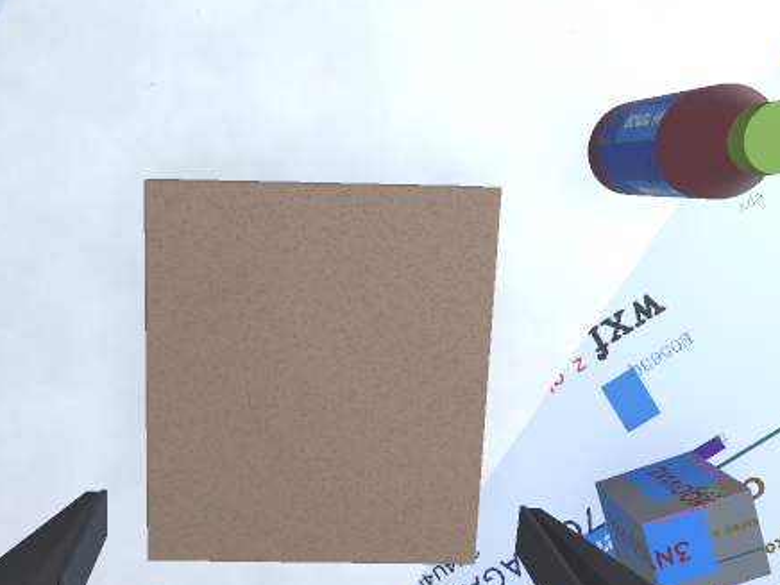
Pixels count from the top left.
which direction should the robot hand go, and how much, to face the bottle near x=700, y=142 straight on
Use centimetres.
Right 18.2 centimeters, then up 7.2 centimeters
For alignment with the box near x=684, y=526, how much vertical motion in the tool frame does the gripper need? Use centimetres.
Down 13.2 centimeters
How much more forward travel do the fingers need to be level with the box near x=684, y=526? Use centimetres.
28.4 centimeters
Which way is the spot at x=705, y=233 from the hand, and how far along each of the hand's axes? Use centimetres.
Right 24.6 centimeters, then up 2.1 centimeters, then forward 35.7 centimeters
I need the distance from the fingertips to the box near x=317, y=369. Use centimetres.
28.2 centimeters
